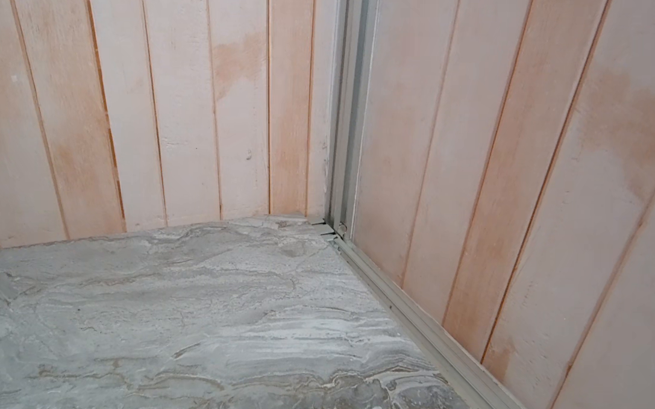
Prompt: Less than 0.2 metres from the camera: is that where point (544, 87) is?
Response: No

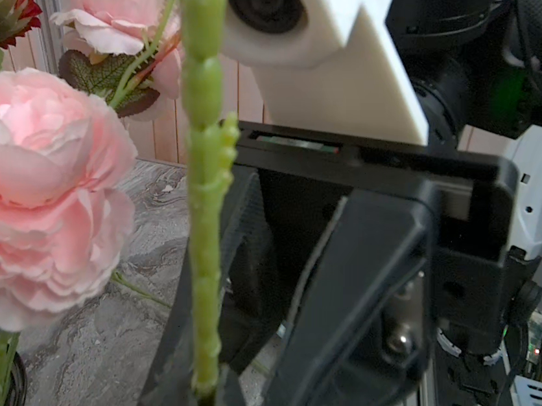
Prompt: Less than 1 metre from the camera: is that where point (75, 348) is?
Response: Yes

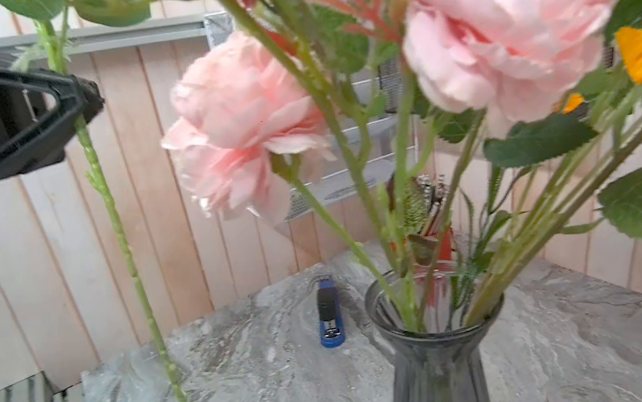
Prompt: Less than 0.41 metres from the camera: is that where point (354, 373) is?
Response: No

